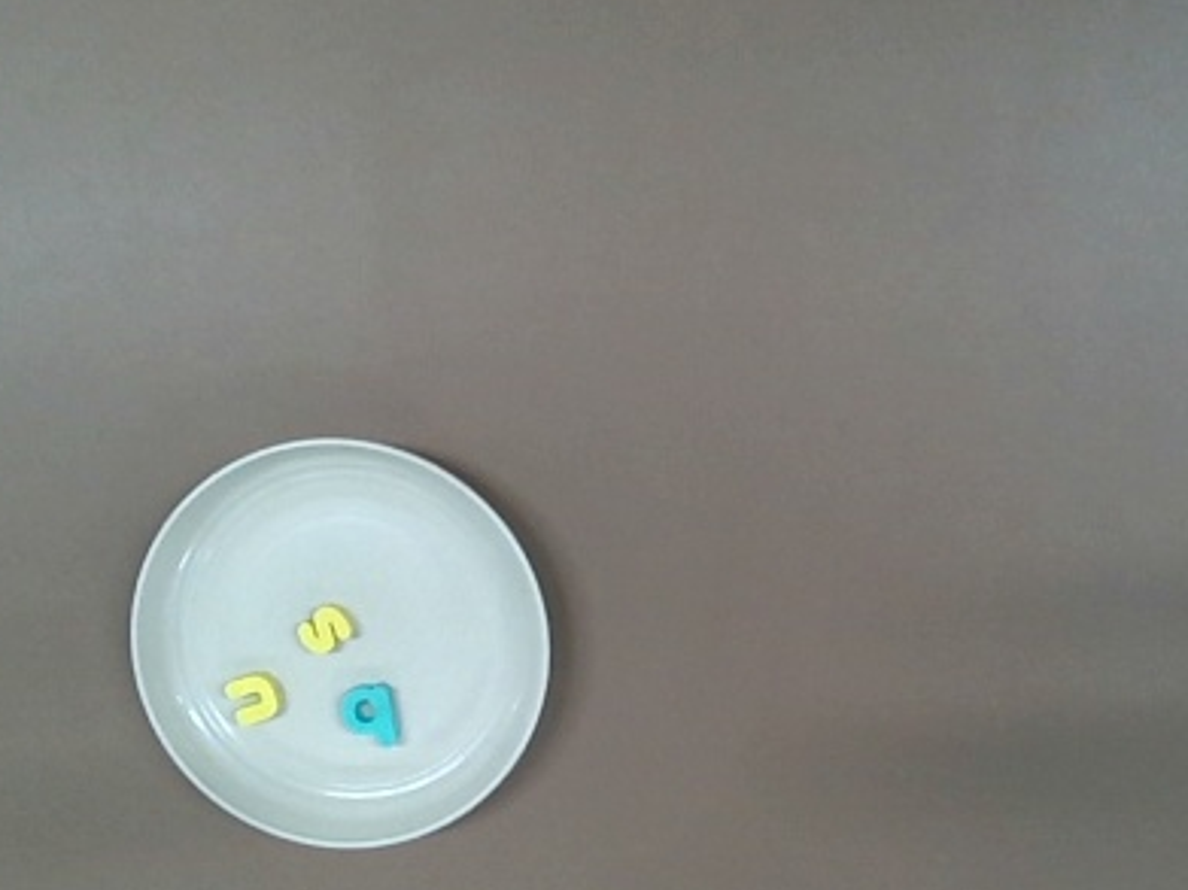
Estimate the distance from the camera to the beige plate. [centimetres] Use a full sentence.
The distance from the camera to the beige plate is 56.1 centimeters.
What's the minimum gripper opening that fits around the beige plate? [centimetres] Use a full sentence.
The real-world width of the beige plate is close to 19.8 centimeters.
